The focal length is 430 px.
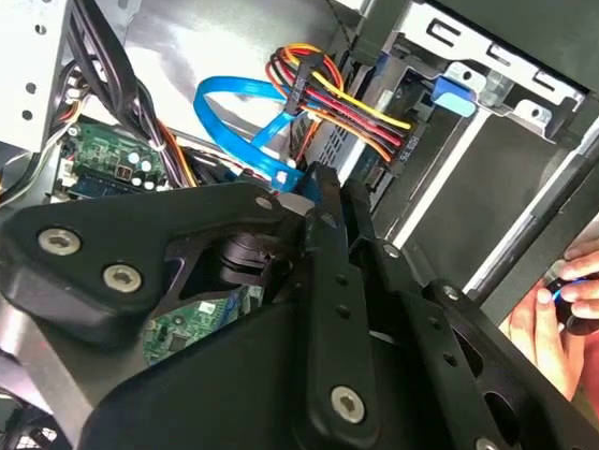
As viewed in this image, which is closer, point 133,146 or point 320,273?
point 320,273

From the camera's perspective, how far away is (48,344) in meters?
0.064

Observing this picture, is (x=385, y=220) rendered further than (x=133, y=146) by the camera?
No

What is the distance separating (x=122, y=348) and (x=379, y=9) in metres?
0.125

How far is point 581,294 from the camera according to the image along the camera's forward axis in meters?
0.392

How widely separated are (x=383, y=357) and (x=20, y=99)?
145mm

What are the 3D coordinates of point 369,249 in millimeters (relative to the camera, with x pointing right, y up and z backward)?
(21, -7, -130)

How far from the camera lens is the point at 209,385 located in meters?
0.064

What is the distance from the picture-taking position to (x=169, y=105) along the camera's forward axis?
12.19 inches

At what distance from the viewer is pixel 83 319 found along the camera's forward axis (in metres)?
0.065

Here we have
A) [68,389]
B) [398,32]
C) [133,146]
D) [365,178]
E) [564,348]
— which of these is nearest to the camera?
[68,389]

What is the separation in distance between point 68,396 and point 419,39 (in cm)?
14.1

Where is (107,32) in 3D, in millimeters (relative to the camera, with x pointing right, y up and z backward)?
(-78, 78, -171)

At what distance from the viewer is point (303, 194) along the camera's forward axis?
0.146 m

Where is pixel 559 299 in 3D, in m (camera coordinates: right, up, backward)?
(0.256, -0.073, -0.413)

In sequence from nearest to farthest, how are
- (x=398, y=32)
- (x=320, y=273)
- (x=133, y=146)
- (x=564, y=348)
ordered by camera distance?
(x=320, y=273) < (x=398, y=32) < (x=133, y=146) < (x=564, y=348)

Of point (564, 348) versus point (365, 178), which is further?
point (564, 348)

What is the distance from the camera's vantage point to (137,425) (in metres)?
0.055

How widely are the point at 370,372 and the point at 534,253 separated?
15.2 cm

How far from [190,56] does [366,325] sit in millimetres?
268

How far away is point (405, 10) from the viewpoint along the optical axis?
13.8cm

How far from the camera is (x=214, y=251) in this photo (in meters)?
0.107

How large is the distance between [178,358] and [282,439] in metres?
0.020
